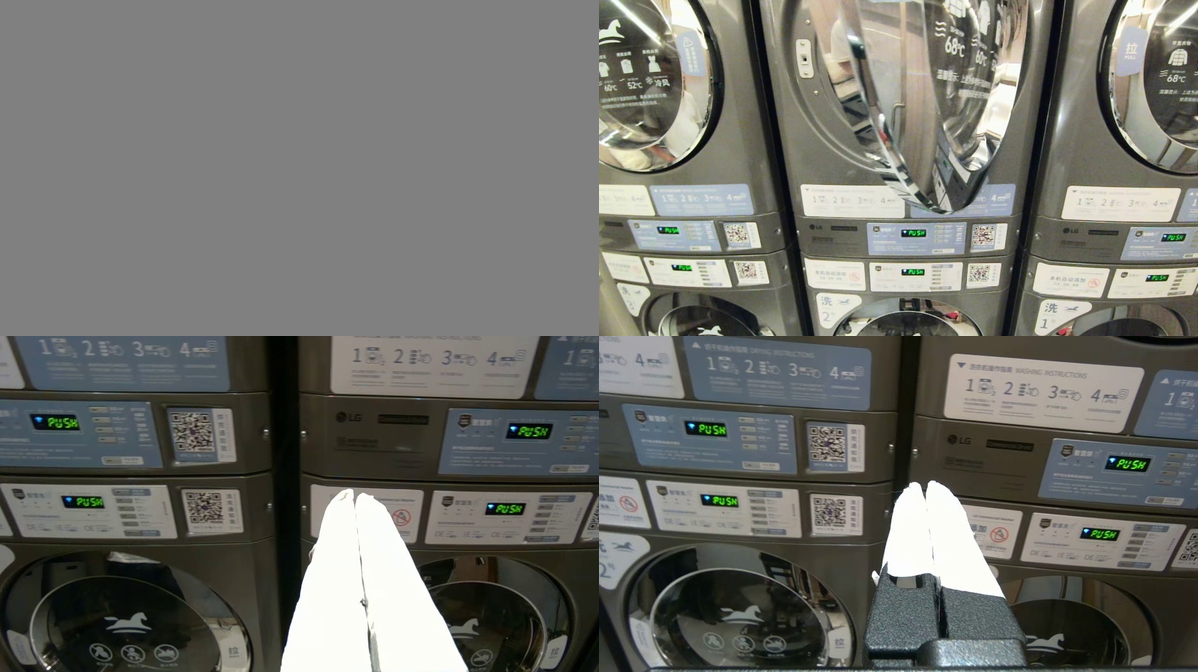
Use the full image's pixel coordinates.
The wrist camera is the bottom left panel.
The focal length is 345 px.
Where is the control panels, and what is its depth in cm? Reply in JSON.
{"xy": [531, 442], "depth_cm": 54.3}
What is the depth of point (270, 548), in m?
0.675
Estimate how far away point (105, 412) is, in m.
0.519
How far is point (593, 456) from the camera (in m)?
0.557
